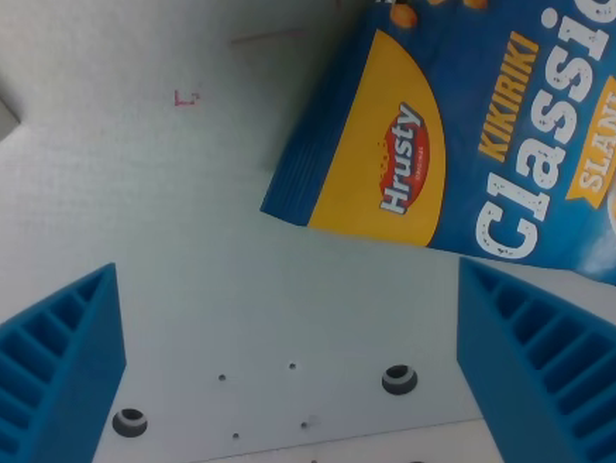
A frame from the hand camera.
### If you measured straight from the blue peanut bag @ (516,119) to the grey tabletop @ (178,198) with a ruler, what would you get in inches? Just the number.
5.2

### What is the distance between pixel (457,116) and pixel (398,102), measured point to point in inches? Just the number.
0.9

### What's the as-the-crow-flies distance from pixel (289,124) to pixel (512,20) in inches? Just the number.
3.5

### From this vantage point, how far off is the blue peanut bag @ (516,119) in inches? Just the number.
12.1

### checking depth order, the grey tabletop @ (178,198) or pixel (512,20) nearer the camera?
pixel (512,20)

